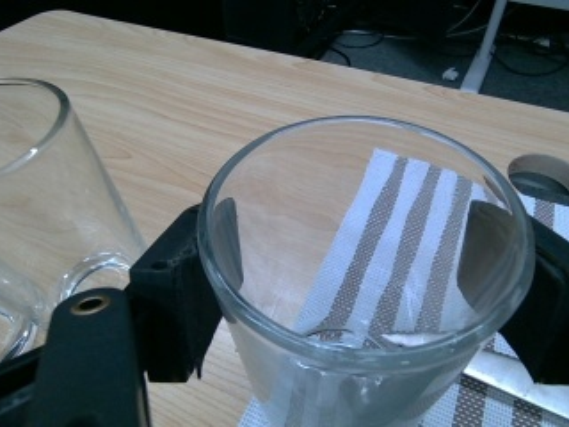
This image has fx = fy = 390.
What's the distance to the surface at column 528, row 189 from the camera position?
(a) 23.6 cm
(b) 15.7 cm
(a) 23.6 cm
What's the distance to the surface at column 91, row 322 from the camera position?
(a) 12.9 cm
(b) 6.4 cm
(b) 6.4 cm
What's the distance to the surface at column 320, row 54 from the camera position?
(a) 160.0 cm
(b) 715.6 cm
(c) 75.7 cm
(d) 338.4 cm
(a) 160.0 cm
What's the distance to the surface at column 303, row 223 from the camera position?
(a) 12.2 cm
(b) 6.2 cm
(a) 12.2 cm
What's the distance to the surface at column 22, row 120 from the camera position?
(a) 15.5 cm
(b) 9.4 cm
(a) 15.5 cm
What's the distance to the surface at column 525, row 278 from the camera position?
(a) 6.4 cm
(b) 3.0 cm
(a) 6.4 cm
